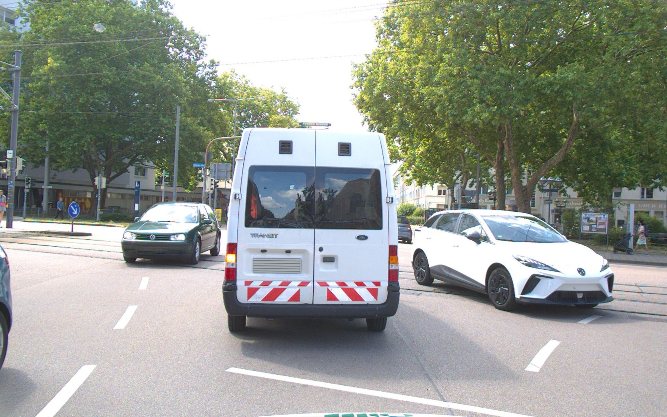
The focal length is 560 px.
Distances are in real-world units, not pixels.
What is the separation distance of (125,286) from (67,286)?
3.14 ft

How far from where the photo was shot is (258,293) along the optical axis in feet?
19.1

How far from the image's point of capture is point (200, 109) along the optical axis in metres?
55.7

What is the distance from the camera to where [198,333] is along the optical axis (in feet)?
21.1

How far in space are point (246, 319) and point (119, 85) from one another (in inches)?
1828

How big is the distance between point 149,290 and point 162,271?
8.34ft

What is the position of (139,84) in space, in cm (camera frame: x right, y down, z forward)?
(-1620, -935, 4558)

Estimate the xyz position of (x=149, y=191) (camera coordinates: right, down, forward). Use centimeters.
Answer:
(-2641, -183, 7836)

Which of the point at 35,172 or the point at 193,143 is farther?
the point at 35,172

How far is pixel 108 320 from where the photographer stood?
719 centimetres

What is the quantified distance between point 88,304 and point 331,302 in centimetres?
437

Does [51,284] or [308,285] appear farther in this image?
[51,284]

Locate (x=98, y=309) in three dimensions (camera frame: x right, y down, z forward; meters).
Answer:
(-3.38, 1.41, 7.89)

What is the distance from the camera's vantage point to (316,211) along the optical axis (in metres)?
8.46

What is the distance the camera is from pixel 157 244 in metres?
13.0

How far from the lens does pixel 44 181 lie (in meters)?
62.8

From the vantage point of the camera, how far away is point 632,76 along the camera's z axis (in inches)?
1208

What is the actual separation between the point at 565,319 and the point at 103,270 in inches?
363

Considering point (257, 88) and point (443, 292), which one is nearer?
point (443, 292)

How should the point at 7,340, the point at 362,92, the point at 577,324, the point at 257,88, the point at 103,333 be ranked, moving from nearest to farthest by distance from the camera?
the point at 7,340 → the point at 103,333 → the point at 577,324 → the point at 362,92 → the point at 257,88

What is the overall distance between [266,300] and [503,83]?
84.9ft

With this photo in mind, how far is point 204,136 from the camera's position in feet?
160

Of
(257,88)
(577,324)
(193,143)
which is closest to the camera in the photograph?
(577,324)
